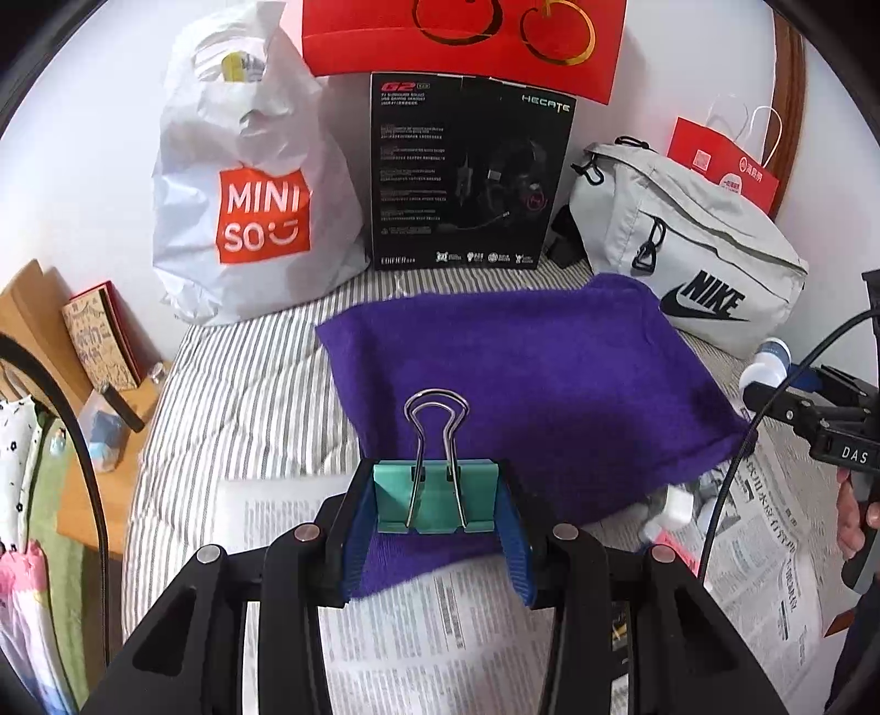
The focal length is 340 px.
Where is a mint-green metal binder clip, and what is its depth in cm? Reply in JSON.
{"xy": [450, 498], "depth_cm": 10.5}
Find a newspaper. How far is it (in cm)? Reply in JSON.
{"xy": [450, 641], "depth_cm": 15.5}
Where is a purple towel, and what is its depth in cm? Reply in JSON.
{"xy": [582, 388], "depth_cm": 27.9}
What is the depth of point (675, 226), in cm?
28.3
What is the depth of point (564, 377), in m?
0.286
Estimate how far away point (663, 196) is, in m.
0.274
